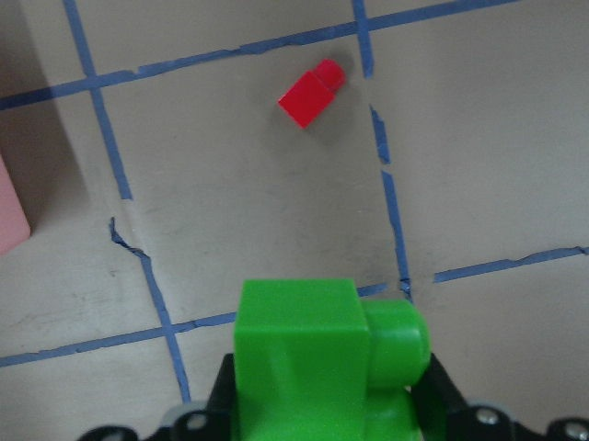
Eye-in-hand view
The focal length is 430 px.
pixel (x=493, y=100) distance from lens: 14.9 in
pixel (x=266, y=295) camera depth: 5.3 in
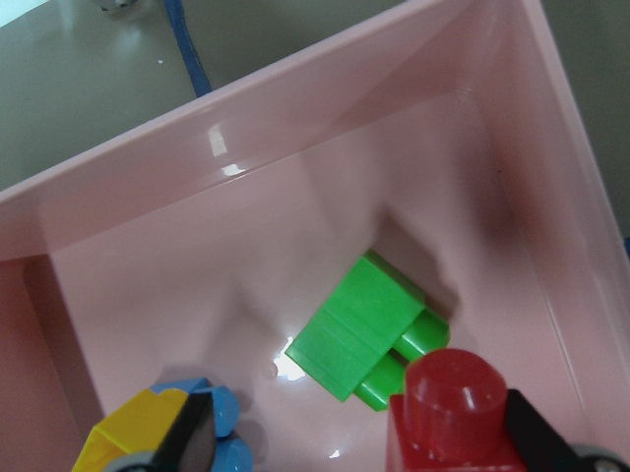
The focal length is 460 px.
pixel (x=305, y=306) distance from lens: 10.1 in
pixel (x=145, y=358) camera depth: 11.2 in
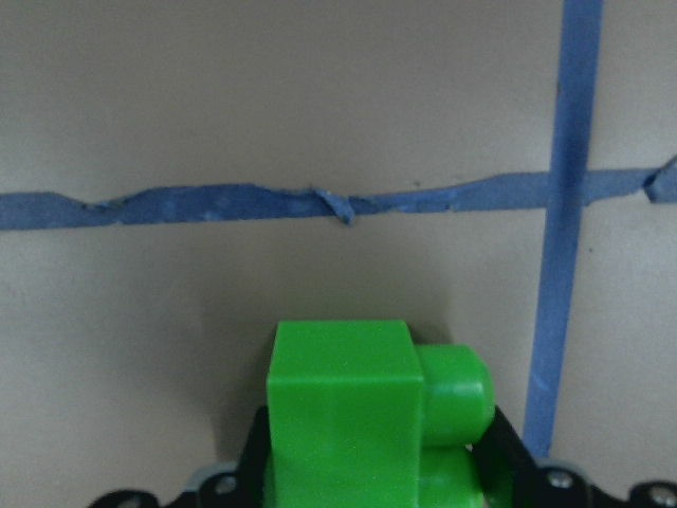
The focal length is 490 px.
pixel (x=130, y=350) distance from lens: 5.8 in
pixel (x=329, y=305) camera depth: 5.7 in
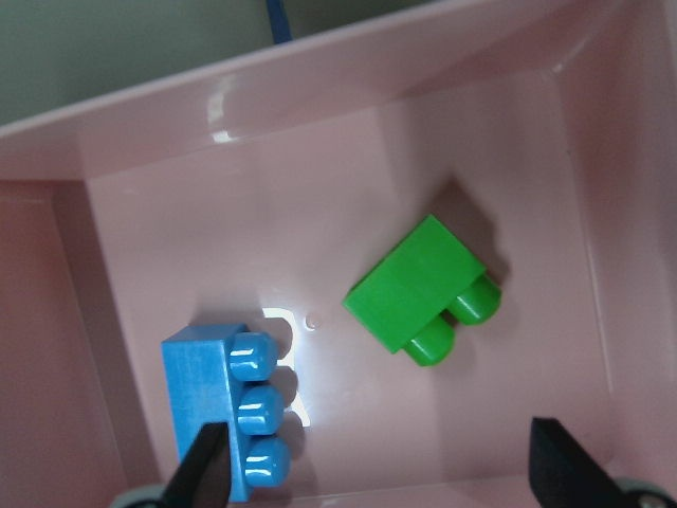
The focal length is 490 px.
pixel (x=31, y=224) distance from lens: 11.4 in
pixel (x=417, y=316) camera depth: 9.5 in
